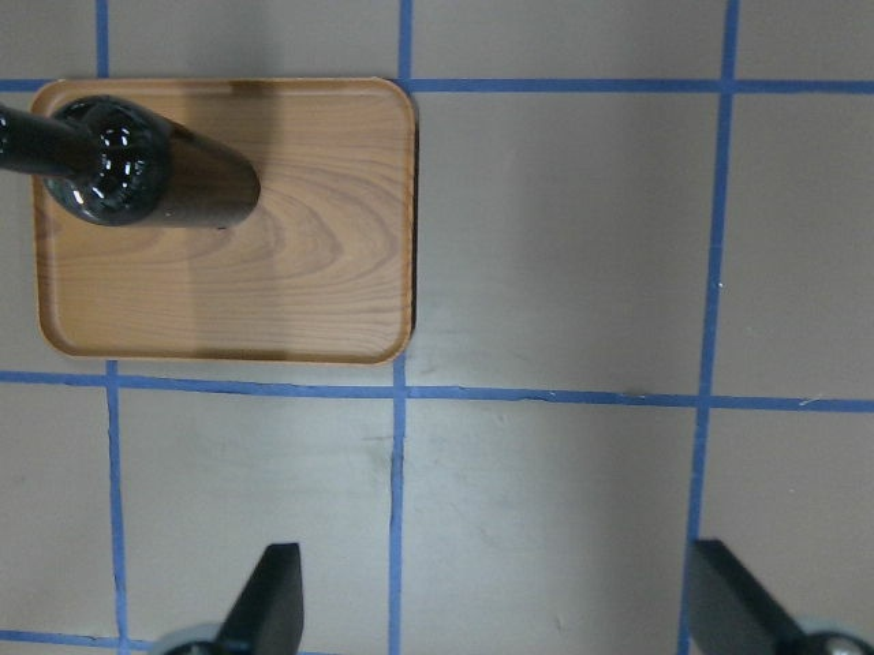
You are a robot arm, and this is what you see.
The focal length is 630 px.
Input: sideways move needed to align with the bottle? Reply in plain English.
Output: The lateral offset of the bottle from the gripper fingertips is 18.6 cm left.
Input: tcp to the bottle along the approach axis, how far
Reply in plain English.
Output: The forward distance from the fingertips along the gripper's axis to the bottle is 19.1 cm.
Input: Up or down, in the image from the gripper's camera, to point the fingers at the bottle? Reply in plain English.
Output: In the camera picture, the jaws need to travel toward the bottle by going up.
